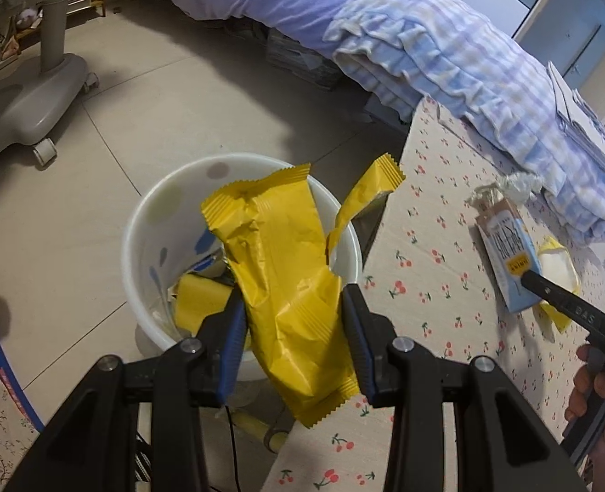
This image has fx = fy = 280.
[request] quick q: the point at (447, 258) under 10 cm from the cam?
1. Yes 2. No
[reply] 2
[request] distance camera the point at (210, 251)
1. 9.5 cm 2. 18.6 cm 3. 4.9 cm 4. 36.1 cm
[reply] 4
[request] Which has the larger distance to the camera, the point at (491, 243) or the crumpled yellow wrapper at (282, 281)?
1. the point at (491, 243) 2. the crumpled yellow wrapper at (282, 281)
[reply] 1
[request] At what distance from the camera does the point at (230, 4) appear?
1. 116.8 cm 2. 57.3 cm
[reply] 2
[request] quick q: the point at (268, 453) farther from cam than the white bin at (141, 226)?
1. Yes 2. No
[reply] 1
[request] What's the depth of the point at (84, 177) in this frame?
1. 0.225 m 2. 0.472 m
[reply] 2
